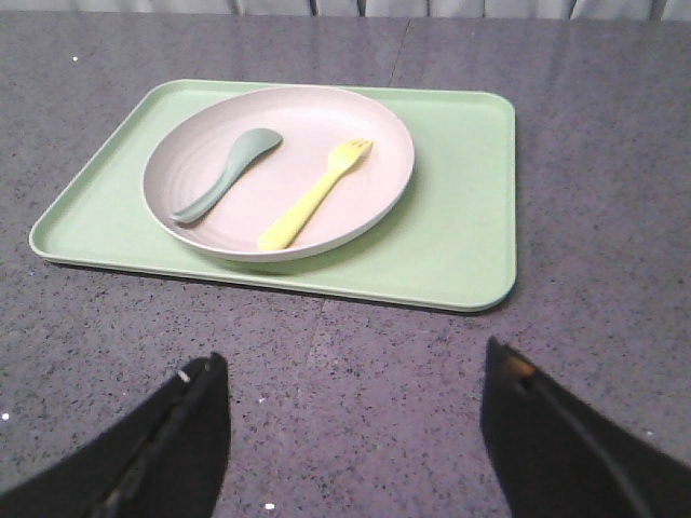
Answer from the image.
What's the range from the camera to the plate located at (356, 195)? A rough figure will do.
~0.44 meters
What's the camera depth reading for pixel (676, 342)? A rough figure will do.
~0.33 meters
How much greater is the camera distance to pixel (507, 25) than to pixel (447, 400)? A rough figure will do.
~0.33 meters
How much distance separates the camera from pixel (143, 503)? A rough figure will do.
~0.07 meters
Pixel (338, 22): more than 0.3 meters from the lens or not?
yes
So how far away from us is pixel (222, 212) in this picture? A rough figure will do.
~0.44 meters
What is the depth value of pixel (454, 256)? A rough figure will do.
~0.39 meters
